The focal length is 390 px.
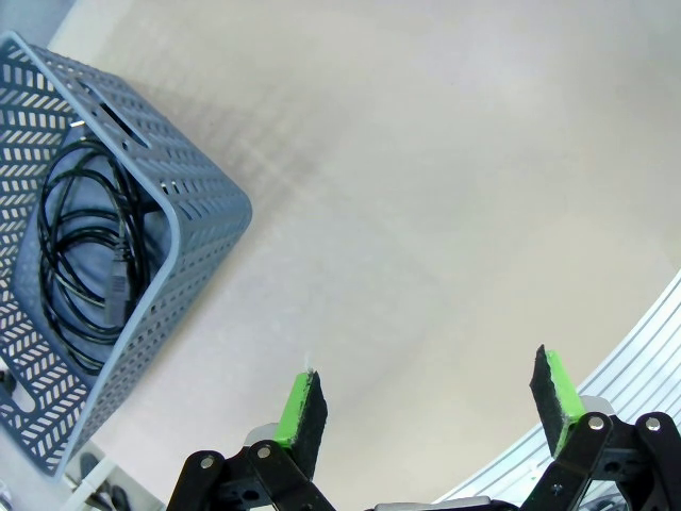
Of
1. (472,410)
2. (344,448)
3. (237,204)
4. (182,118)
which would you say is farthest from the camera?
(344,448)

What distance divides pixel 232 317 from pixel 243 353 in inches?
1.30

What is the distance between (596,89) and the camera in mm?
232

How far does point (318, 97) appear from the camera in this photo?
26.2cm

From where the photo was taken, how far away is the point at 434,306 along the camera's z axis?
285mm

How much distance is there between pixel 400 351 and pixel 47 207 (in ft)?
1.195

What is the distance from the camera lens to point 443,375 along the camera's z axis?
11.66 inches

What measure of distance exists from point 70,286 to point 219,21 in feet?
0.872

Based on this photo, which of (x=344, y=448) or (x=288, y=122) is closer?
(x=288, y=122)

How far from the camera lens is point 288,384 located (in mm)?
315

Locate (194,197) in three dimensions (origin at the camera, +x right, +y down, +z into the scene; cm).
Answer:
(-8.1, -3.5, 19.8)

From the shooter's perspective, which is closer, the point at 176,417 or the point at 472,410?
the point at 472,410

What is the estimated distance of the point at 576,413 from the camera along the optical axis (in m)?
0.088

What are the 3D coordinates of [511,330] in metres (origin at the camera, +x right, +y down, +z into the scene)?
(0.133, 0.054, 0.282)

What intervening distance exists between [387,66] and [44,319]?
1.399 feet

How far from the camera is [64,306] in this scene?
12.77 inches

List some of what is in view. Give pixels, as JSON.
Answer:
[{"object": "coiled cable", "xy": [86, 256]}]

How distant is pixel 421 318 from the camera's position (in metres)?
0.288
